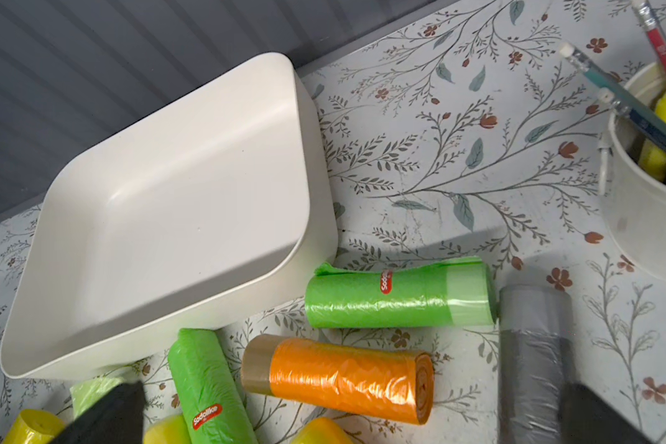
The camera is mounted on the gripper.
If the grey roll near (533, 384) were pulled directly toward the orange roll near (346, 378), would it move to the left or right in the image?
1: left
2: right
1

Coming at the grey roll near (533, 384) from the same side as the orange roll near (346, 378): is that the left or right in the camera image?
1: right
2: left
2

